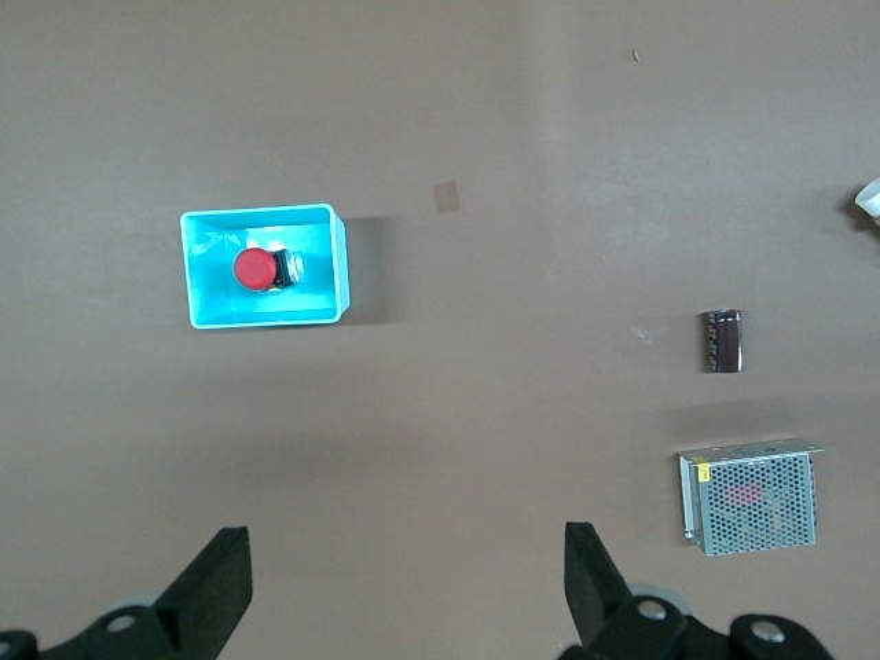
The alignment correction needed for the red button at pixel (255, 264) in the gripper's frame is 6.4 inches left and 3.9 inches up.
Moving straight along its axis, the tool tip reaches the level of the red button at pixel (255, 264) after 13.0 inches.
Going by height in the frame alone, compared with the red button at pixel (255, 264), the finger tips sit lower.
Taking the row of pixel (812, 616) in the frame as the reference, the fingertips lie above it.
